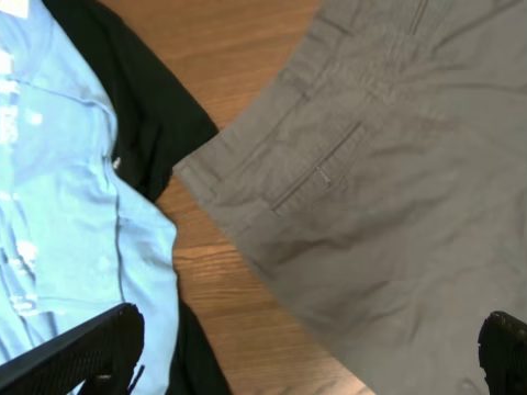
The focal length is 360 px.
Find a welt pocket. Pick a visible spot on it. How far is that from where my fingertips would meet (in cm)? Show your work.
Where the fingertips would meet: pixel (310, 324), depth: about 9.5 cm
Welt pocket: pixel (324, 176), depth: about 38.1 cm
Forward = object depth - fingertip depth = 38.1 - 9.5 = 28.6 cm
Right of the fingertips: about 1.2 cm
Down from the fingertips: about -5.8 cm
Total distance = sqrt(forward^2 + right^2 + down^2) = sqrt(28.6^2 + 1.2^2 + (-5.8)^2) = 29.2 cm
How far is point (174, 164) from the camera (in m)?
0.389
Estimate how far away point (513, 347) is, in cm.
8.1
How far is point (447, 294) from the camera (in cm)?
36.5
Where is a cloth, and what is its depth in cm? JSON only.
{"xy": [426, 179], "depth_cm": 37.3}
